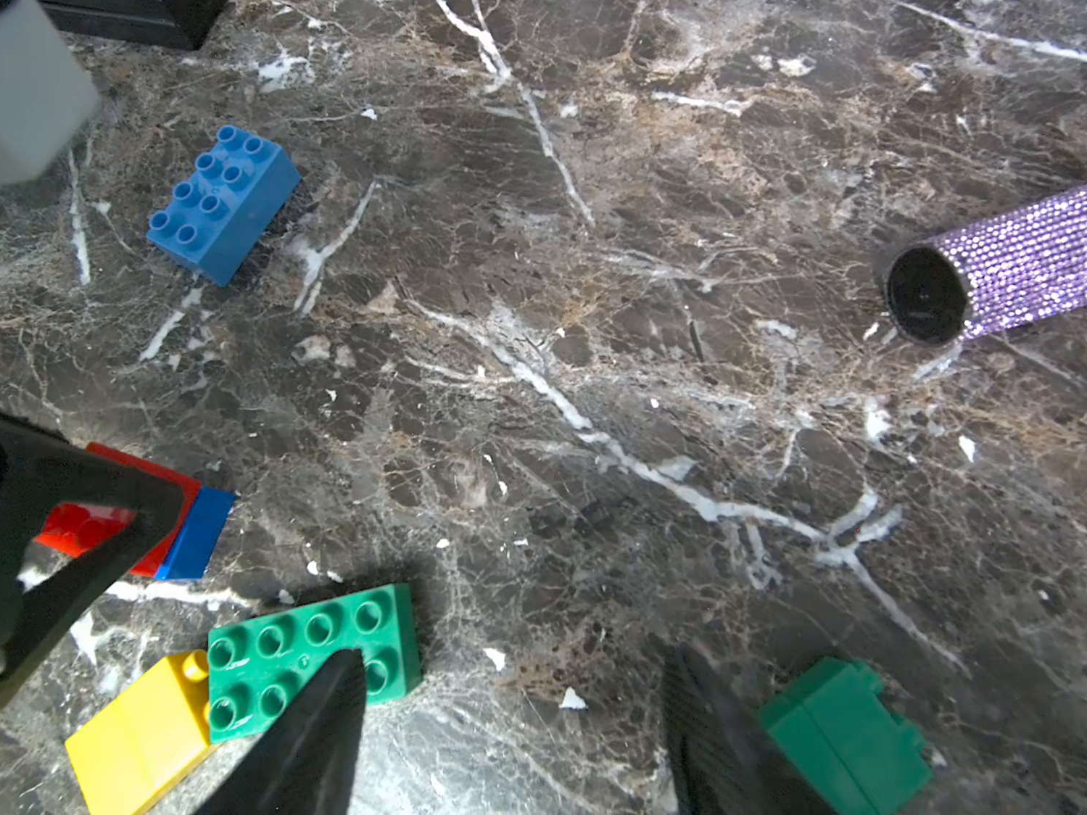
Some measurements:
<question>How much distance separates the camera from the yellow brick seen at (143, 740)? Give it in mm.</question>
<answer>160</answer>
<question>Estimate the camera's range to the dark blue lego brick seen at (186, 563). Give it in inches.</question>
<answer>6.9</answer>
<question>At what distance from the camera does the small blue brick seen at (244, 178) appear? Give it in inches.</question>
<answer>8.5</answer>
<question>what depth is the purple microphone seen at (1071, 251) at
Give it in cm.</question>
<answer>15.8</answer>
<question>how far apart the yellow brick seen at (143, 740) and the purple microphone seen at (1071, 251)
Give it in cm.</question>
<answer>33.7</answer>
